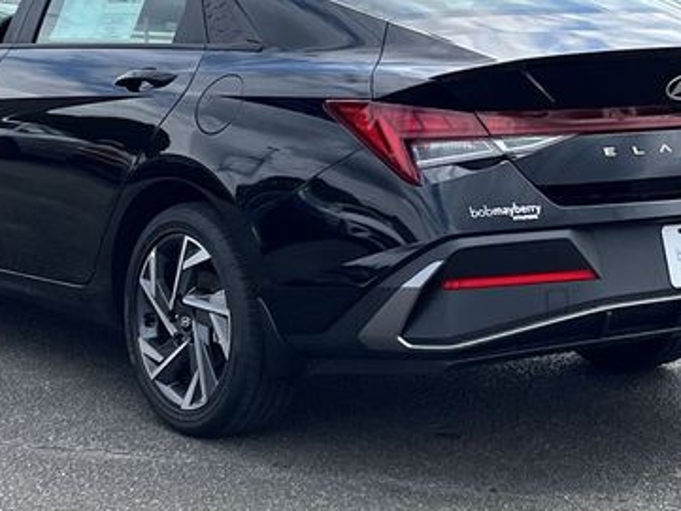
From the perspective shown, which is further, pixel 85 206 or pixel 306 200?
pixel 85 206

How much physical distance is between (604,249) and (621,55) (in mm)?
495

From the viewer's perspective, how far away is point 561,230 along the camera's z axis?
3.65 metres

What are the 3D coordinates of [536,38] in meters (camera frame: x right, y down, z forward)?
(0.52, -0.57, 3.83)

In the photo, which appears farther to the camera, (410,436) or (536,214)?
(410,436)

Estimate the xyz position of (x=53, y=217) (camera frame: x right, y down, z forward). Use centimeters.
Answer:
(-93, -12, 469)

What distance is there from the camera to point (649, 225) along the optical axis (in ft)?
12.4

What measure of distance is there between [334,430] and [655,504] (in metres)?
1.03

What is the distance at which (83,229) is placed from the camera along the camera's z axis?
15.0 feet

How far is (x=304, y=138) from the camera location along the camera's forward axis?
12.5 ft

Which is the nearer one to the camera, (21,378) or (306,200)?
(306,200)

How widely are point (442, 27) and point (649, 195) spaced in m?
0.71

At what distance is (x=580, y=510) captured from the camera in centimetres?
374

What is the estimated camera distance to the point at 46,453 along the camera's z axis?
4.19m

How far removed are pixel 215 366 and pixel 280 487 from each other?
1.54 ft

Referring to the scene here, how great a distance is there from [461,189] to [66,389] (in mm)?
1834

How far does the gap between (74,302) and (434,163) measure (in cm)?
159

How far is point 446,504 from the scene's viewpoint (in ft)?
12.4

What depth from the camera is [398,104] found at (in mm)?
3661

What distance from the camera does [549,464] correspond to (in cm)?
408

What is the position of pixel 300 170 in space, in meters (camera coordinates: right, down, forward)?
(-0.10, -0.22, 3.80)
